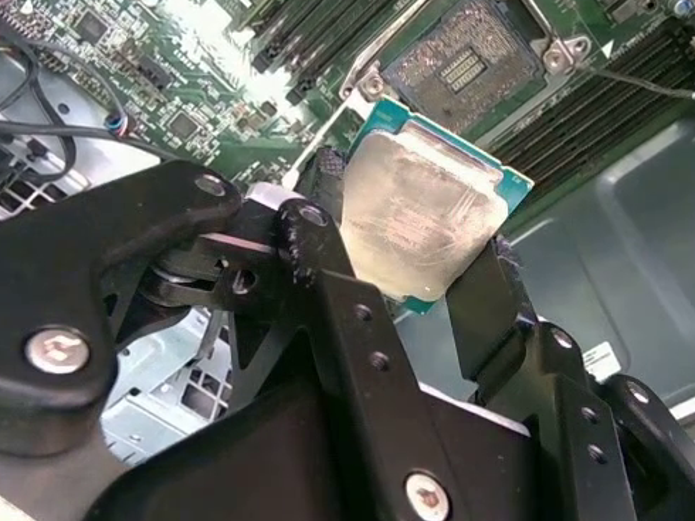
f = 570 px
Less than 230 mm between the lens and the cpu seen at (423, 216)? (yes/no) yes
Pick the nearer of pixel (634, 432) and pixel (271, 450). pixel (271, 450)
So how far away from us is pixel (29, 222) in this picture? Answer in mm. approximately 76 mm
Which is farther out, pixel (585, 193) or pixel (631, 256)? pixel (585, 193)
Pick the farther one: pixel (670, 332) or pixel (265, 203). pixel (670, 332)
